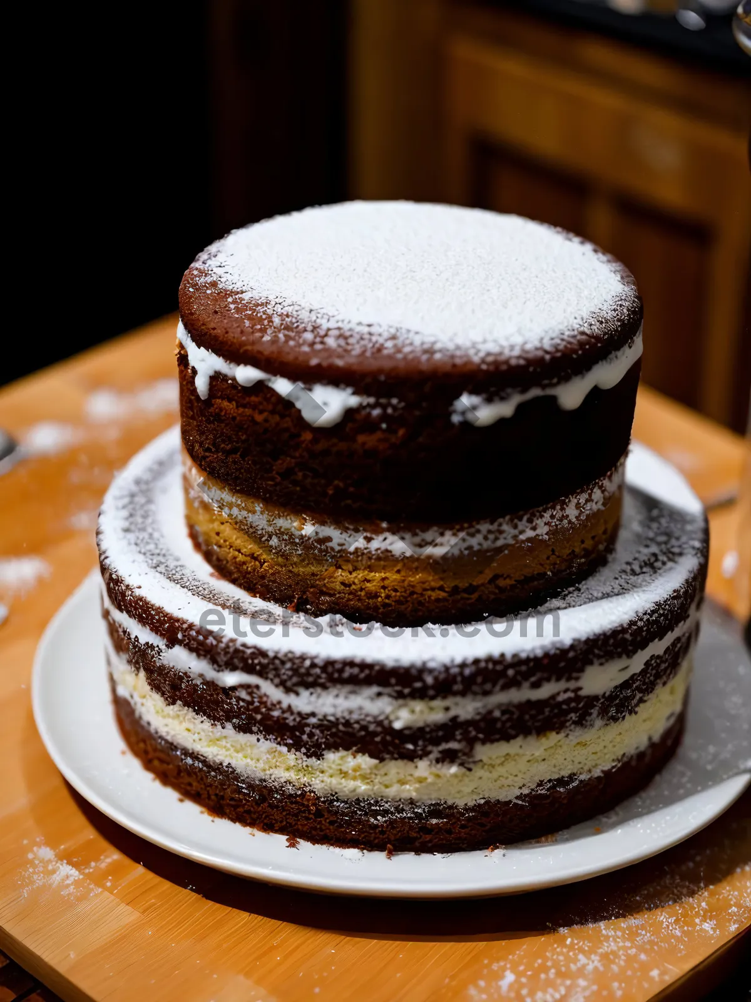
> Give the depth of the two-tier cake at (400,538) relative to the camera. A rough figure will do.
approximately 0.68 meters
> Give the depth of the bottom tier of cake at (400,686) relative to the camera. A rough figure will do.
approximately 0.67 meters
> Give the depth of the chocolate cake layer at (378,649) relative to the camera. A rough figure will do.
approximately 0.67 meters
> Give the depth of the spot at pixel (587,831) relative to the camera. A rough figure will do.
approximately 0.72 meters
